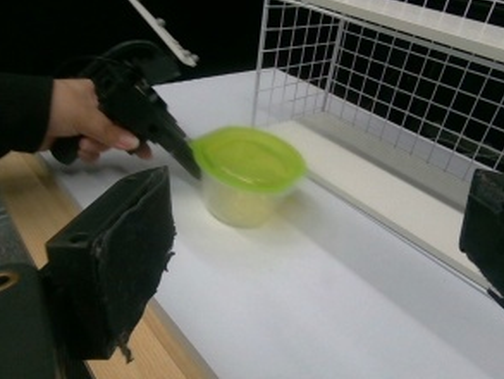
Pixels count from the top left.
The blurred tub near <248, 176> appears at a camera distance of 13 in.
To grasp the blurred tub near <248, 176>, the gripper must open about 4 in.
